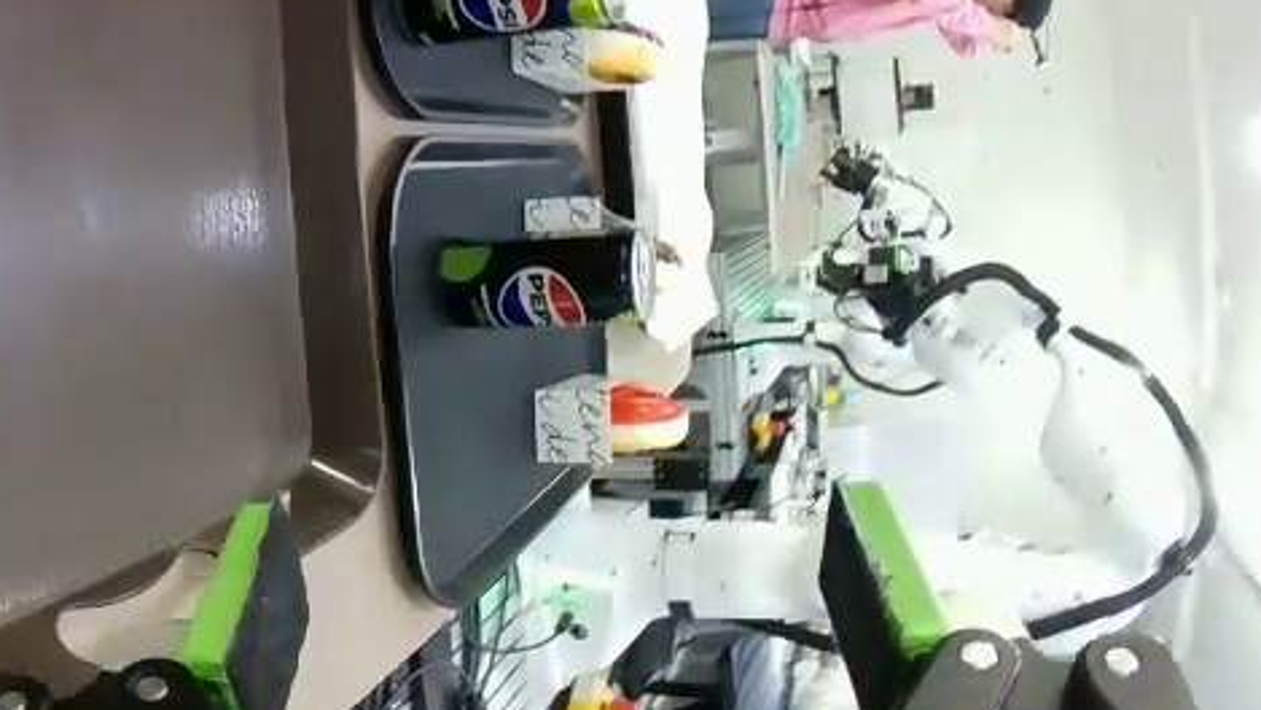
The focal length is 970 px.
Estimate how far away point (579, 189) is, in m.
0.783
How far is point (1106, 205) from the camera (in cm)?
432.7
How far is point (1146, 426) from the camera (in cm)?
107.2
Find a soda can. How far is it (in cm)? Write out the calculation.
Pixel: (571, 281)
Edge pixels: (443, 287), (655, 274)
Apparent size = sqrt((655 - 443)^2 + (287 - 274)^2) = 212 px
Physical size: about 11.9 cm
Depth = focal length * physical size / apparent size = 970 * 11.9 / 212 = 54.4 cm
